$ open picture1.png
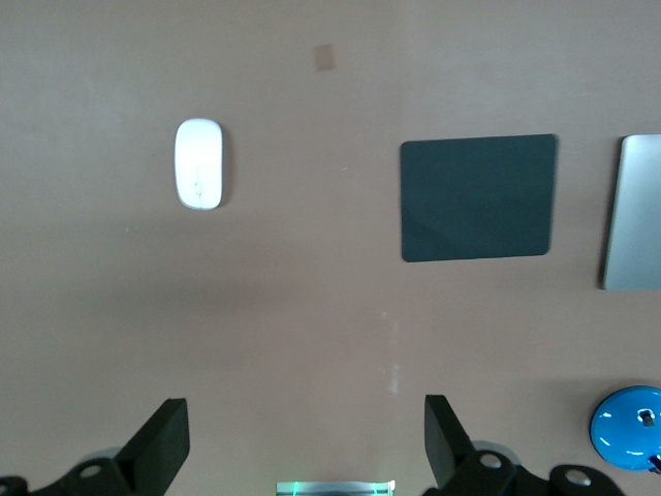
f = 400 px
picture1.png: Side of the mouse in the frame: left.
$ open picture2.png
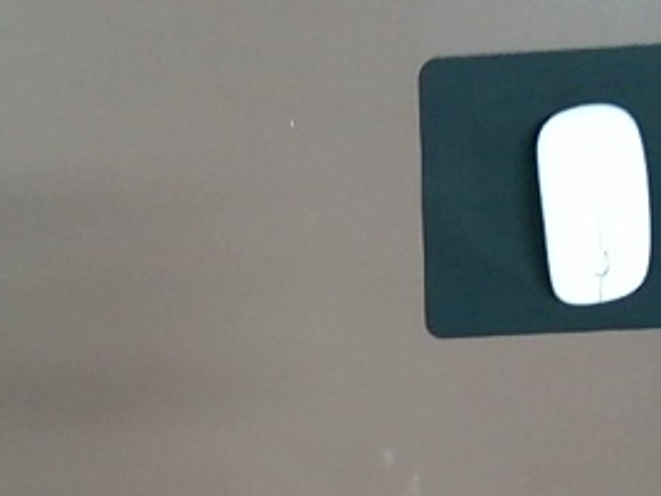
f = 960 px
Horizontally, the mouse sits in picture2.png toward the right.
